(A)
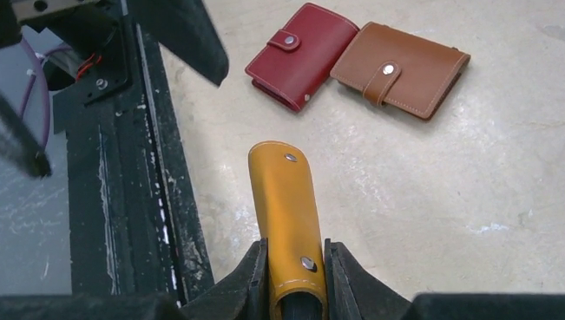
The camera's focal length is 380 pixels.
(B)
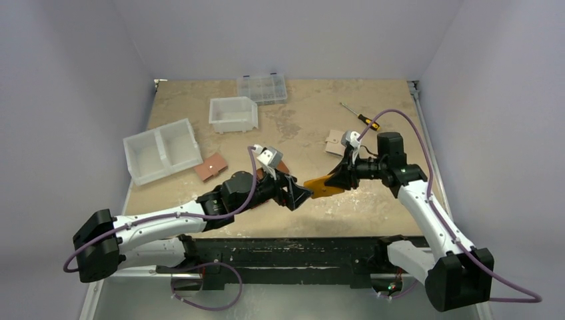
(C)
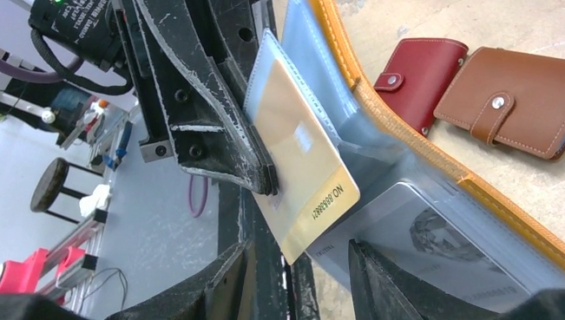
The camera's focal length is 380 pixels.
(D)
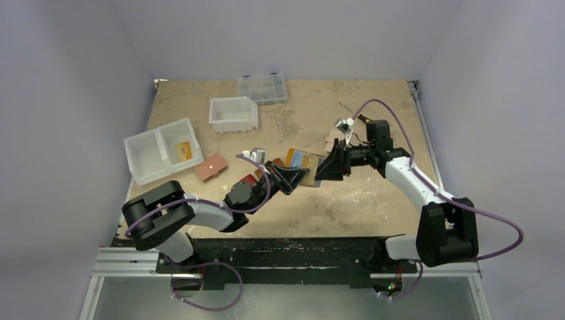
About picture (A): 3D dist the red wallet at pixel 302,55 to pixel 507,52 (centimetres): 19.1
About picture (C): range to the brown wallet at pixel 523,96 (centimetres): 26.9
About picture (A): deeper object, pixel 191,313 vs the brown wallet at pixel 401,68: brown wallet at pixel 401,68
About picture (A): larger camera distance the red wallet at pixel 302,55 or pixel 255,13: pixel 255,13
